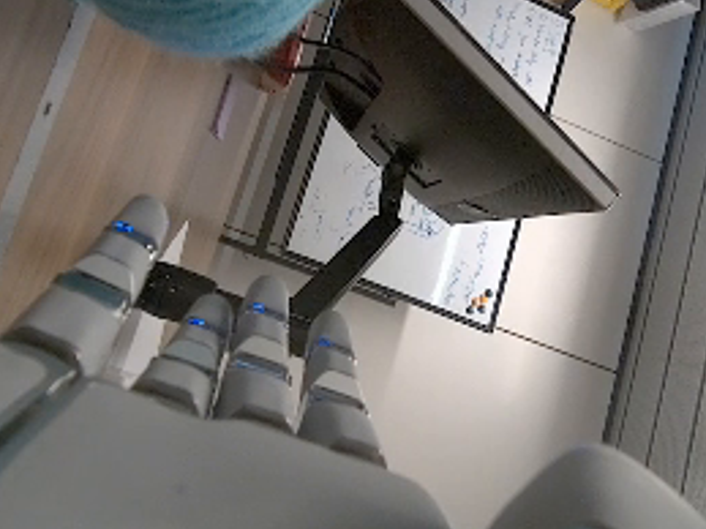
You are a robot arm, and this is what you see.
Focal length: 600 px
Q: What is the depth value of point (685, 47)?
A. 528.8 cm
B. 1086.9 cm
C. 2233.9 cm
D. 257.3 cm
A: D
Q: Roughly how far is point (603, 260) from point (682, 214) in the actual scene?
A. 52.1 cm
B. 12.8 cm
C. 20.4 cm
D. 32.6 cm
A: D
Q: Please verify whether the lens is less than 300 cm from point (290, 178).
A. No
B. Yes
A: B
